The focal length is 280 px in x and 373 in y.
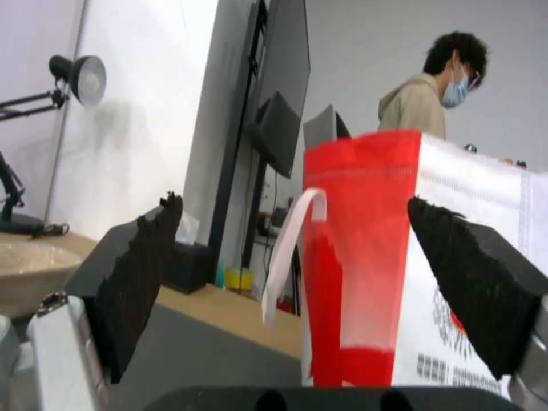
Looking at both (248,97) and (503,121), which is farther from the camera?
(503,121)

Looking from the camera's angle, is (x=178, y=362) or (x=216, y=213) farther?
(x=216, y=213)

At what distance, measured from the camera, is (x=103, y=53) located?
1051 millimetres

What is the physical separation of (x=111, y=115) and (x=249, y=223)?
0.80 meters

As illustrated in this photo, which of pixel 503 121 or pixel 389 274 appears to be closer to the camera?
pixel 389 274

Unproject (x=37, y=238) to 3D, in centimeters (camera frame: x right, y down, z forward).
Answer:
(-73.7, 8.2, 84.9)

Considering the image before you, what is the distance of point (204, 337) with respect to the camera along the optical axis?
1.831ft

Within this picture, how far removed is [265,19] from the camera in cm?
110.5

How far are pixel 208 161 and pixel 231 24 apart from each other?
1.376ft

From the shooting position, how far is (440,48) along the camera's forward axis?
4.164ft

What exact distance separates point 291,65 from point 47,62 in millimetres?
961

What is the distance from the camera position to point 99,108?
41.12 inches

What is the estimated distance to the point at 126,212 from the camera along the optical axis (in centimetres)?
100.4

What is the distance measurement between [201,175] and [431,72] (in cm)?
111.0

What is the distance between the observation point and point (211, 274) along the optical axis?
100.1cm

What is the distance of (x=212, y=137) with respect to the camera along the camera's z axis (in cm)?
110.4

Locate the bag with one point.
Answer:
[411,256]

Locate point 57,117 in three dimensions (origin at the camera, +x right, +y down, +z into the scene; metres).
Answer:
(-0.829, -0.246, 1.044)
